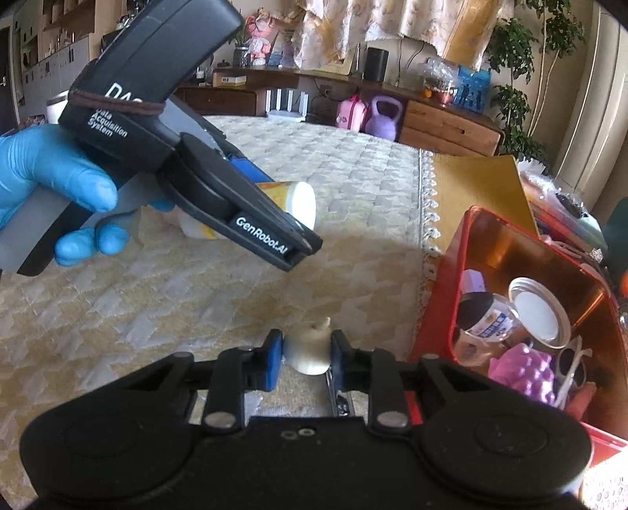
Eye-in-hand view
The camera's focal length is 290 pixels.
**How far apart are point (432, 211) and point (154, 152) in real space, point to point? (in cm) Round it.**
32 centimeters

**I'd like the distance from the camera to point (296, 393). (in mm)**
161 millimeters

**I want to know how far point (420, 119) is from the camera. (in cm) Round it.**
125 centimeters

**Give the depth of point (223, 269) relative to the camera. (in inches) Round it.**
9 inches

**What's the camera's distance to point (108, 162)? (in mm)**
106 millimeters

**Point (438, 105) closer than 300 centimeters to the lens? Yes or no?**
yes

